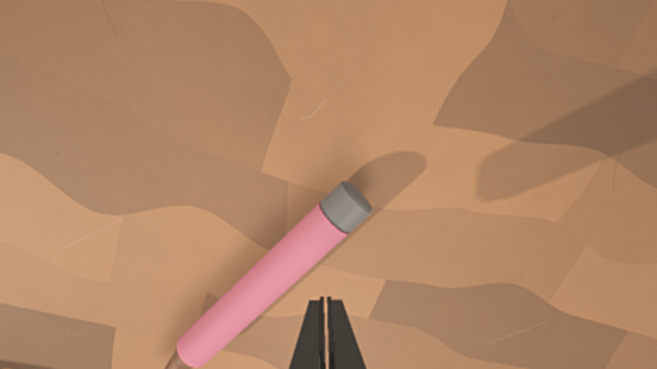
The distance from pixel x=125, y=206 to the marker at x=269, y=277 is 6 cm.
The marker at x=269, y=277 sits 14 cm from the camera.
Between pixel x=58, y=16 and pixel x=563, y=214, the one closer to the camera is pixel x=58, y=16.
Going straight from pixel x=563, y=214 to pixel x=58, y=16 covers 19 cm.
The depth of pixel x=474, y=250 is 15 cm.
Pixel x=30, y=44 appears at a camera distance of 12 cm.
